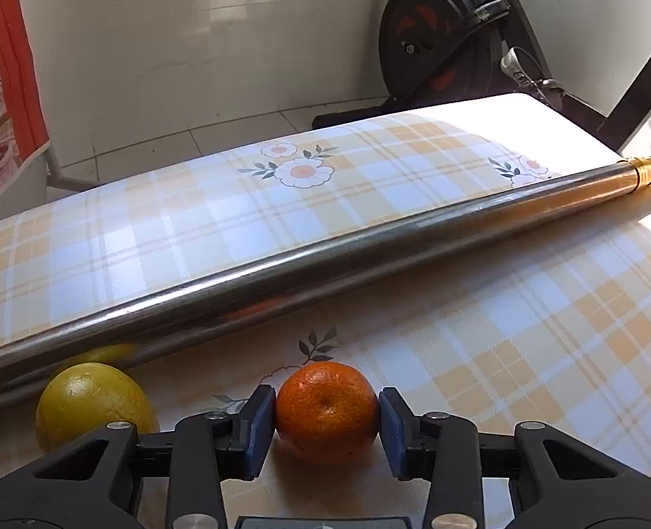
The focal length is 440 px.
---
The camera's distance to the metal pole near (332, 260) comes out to 0.201 m.
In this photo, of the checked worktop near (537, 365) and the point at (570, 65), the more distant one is the point at (570, 65).
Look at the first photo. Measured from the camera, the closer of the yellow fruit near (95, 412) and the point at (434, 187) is the yellow fruit near (95, 412).
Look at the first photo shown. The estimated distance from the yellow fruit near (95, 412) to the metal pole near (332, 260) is 0.121 m.
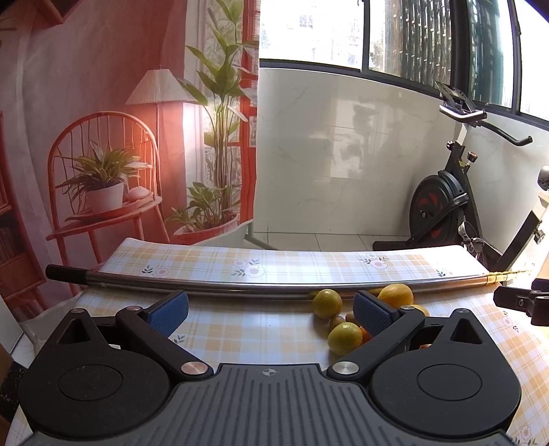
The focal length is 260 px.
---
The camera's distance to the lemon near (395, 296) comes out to 0.370 m.
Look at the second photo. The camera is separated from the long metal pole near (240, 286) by 0.414 m.
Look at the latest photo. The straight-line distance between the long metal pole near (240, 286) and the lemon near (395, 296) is 0.255 m.
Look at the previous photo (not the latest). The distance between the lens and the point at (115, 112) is 1.102 m.
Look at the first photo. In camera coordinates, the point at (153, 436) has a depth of 0.094 m.
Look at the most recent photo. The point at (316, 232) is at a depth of 1.638 m.
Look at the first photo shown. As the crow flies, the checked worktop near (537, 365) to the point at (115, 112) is 1.249 m.
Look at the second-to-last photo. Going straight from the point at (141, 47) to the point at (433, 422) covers 1.231 m.
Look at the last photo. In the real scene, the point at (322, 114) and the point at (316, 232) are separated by 0.733 m, point to point.
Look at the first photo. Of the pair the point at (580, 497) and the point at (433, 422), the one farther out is the point at (433, 422).
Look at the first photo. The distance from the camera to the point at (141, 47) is 1.016 m.
